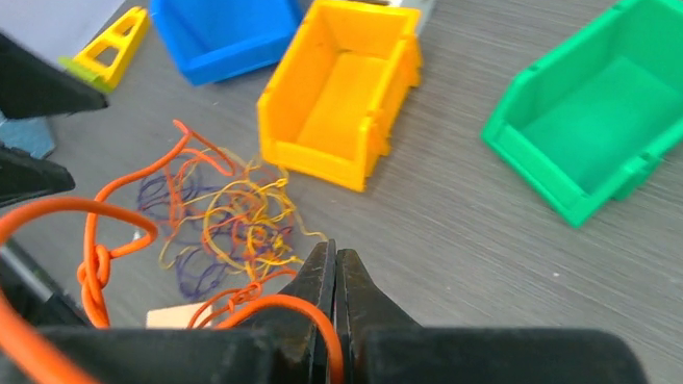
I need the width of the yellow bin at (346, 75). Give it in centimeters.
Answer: about 13.0 cm
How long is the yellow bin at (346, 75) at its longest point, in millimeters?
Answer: about 184 mm
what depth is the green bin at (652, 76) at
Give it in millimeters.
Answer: about 423 mm
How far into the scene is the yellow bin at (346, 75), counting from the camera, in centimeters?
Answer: about 52.6 cm
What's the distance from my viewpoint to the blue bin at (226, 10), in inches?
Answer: about 24.6 in
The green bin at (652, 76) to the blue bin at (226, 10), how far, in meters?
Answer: about 0.521 m
